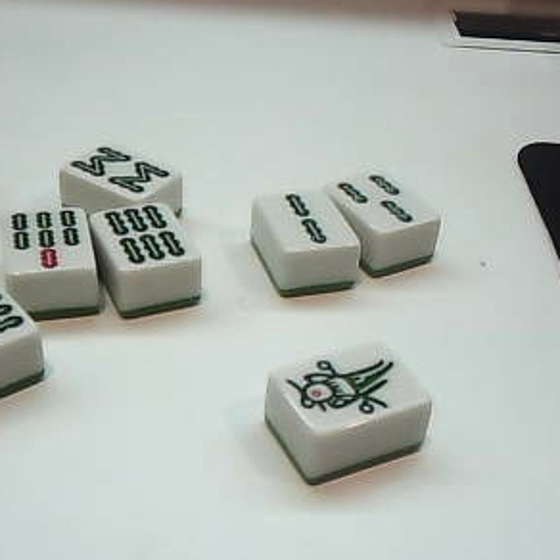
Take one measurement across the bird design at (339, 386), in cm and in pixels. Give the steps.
Actual size ≈ 2.8 cm
Endpoints: (294, 386), (382, 386)
Apparent size = 382 - 294 = 88 px
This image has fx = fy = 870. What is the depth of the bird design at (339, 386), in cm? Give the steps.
Depth = focal length × actual size / apparent size = 870 × 2.8 / 88 = 27.7 cm
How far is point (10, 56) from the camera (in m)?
0.511
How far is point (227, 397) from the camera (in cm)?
29.5
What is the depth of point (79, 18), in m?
0.565
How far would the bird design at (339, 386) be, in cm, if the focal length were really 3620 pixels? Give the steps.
Depth = focal length × actual size / apparent size = 3620 × 2.8 / 88 = 115.2 cm
